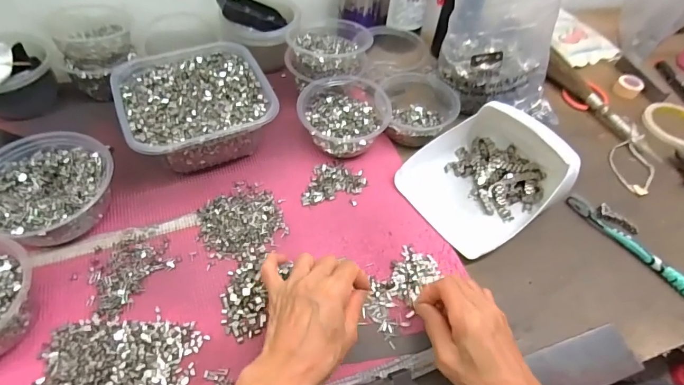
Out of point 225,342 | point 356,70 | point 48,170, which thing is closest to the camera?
point 225,342

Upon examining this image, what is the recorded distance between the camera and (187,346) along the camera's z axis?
0.376m

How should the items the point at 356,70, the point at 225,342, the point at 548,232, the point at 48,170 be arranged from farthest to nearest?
1. the point at 356,70
2. the point at 548,232
3. the point at 48,170
4. the point at 225,342

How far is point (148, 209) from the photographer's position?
0.469 metres

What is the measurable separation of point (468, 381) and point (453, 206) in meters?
0.226

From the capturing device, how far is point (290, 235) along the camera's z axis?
1.502ft

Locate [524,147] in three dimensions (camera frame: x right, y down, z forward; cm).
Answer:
(24.1, -6.0, 52.9)

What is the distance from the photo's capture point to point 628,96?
658 mm

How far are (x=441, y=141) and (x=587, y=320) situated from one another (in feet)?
0.871

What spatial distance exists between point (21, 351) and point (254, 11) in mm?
510

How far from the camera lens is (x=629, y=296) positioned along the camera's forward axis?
447 mm

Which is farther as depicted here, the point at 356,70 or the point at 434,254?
the point at 356,70

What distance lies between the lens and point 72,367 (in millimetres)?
351

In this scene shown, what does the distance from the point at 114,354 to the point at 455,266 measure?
1.141ft

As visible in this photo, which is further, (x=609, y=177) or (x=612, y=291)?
(x=609, y=177)

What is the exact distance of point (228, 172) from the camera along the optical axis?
1.667 feet

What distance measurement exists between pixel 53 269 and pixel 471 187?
1.590 ft

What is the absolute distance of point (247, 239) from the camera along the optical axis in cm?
44.5

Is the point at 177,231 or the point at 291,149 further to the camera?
the point at 291,149

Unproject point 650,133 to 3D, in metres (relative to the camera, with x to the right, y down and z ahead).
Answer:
(0.486, -0.094, 0.632)

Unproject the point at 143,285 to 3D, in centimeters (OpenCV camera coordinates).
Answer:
(-20.3, 9.5, 41.0)

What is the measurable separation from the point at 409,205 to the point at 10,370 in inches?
16.82

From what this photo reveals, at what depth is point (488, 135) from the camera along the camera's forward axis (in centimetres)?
55.7
